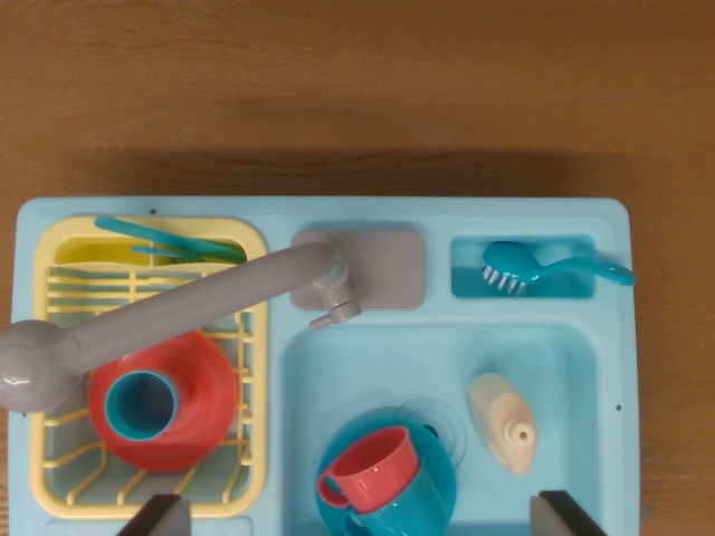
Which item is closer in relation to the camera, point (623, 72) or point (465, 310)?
point (465, 310)

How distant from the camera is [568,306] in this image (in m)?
0.43

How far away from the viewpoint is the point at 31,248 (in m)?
0.43

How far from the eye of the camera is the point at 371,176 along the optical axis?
53.4 cm

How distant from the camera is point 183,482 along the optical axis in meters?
0.44

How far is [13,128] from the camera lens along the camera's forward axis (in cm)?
52.7

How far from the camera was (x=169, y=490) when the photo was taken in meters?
0.43

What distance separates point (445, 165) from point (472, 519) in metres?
0.27

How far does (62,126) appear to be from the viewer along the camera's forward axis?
528mm

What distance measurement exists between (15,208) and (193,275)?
171 mm

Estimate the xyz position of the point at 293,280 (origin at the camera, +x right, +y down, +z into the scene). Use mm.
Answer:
(-27, 2, 271)

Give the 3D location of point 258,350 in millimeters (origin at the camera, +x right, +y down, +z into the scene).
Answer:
(-64, 46, 420)

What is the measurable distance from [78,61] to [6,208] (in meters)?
0.12

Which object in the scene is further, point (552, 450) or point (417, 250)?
point (552, 450)

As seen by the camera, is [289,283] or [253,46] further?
[253,46]

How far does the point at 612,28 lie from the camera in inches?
21.54

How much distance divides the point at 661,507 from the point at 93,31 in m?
0.57

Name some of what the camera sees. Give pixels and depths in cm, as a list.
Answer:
- teal bowl (445, 467): 46.9 cm
- light blue sink basin (559, 357): 49.3 cm
- red plate (201, 386): 46.6 cm
- teal brush (547, 268): 44.0 cm
- grey faucet (168, 319): 24.5 cm
- red cup (371, 470): 42.5 cm
